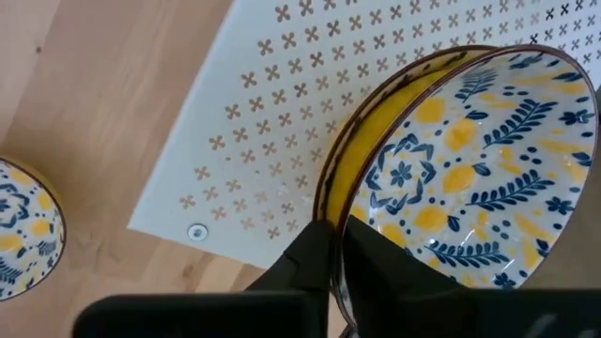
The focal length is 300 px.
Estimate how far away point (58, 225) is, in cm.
25.1
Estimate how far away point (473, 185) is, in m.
0.156
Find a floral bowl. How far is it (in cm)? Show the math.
Location: (32, 221)
Endpoints: (32, 170), (32, 286)
Size in pixels = 286 - 170 = 116 px
Real size ≈ 10.0 cm
Depth = focal length × real size / size in pixels = 300 × 10.0 / 116 = 25.9 cm
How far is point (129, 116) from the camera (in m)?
0.264
